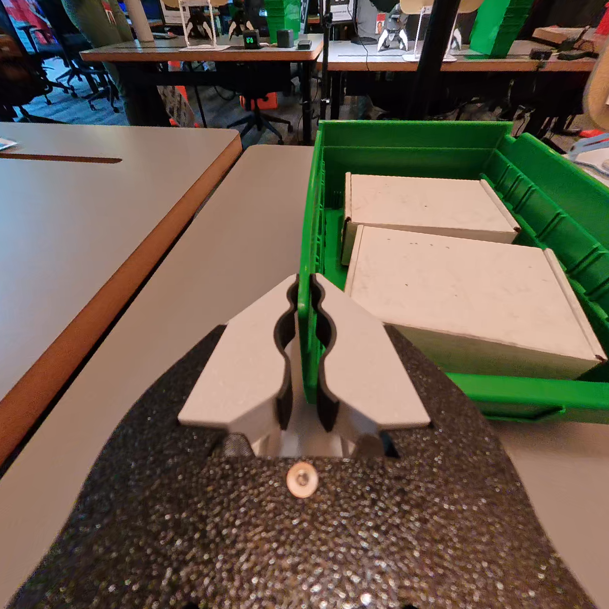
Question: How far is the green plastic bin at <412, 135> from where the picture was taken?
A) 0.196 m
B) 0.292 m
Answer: B) 0.292 m

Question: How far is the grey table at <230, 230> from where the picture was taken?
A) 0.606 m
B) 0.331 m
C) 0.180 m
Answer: B) 0.331 m

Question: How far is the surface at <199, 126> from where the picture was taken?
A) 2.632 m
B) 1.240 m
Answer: A) 2.632 m

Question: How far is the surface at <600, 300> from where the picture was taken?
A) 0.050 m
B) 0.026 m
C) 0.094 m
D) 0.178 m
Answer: D) 0.178 m

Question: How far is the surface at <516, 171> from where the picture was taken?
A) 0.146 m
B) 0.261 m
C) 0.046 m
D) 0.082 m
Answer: B) 0.261 m

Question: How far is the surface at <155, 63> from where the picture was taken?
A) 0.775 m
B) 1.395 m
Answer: B) 1.395 m

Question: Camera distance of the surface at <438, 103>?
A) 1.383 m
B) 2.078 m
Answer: A) 1.383 m

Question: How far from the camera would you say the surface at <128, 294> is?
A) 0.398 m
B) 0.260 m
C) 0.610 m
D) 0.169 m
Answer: B) 0.260 m

